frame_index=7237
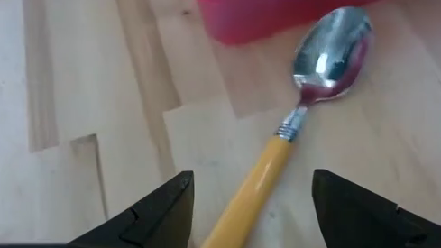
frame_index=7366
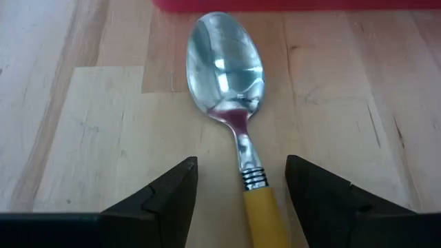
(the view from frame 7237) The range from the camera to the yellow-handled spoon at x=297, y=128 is 17 centimetres.
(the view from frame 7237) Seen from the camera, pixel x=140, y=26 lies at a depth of 22 centimetres.
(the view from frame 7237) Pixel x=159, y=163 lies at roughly 18 centimetres from the camera.
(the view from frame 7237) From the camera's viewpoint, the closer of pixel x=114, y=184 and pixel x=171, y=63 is pixel x=114, y=184.
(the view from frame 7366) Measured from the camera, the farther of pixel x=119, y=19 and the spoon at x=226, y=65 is pixel x=119, y=19.
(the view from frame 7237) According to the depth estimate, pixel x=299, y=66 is 18 centimetres from the camera.
